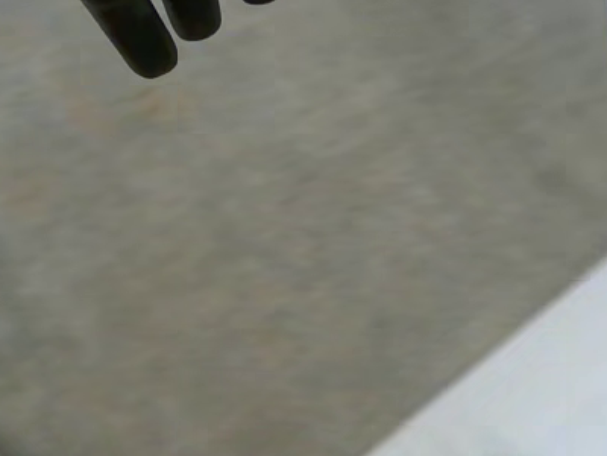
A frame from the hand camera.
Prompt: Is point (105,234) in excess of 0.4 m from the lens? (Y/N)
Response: Y

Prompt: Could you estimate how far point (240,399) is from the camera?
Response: approximately 0.599 m

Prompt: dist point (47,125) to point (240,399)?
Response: approximately 0.314 m

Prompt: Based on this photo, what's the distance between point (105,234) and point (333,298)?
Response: approximately 0.221 m

